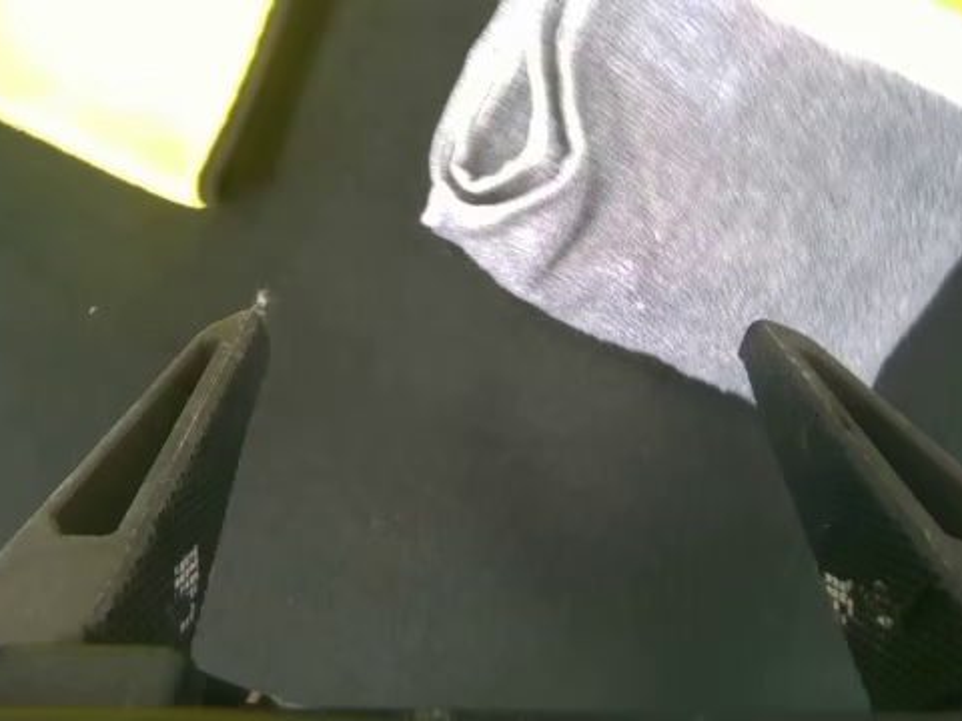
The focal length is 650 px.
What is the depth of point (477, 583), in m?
0.284
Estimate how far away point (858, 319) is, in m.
0.198
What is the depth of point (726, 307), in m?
0.200
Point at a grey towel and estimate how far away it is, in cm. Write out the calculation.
Position in the image: (706, 179)
Edges: (465, 67), (931, 297)
Size in the image = sqrt((931 - 465)^2 + (297 - 67)^2) = 520 px
Actual size ≈ 15.8 cm
Depth = focal length * actual size / size in the image = 650 * 15.8 / 520 = 19.8 cm
